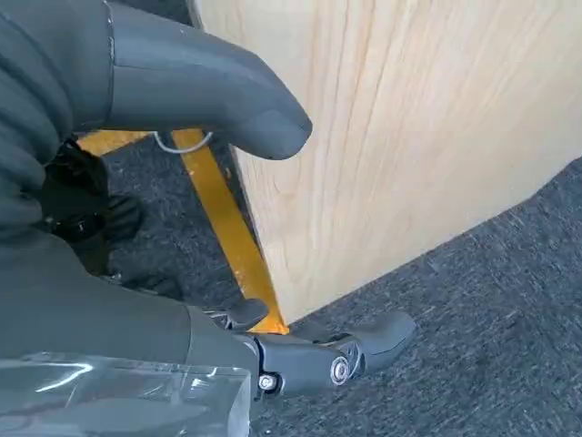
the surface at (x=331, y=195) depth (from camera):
11.6 in
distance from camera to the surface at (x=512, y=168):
18.6 in
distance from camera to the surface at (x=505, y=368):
23.6 in
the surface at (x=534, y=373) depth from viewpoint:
23.5 in
